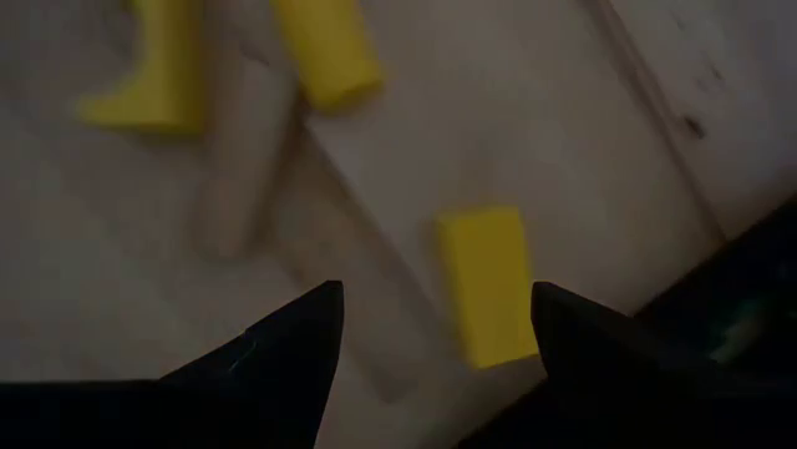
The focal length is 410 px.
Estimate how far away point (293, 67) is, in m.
0.164
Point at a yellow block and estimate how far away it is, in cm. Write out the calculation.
Pixel: (486, 283)
Opposite edges: (475, 209), (503, 362)
Span in pixels = sqrt((503 - 475)^2 + (362 - 209)^2) = 156 px
Actual span: about 6.2 cm
Distance from the camera = focal length * actual span / span in pixels = 410 * 6.2 / 156 = 16.3 cm
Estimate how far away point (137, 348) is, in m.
0.172
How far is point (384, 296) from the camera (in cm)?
18.2
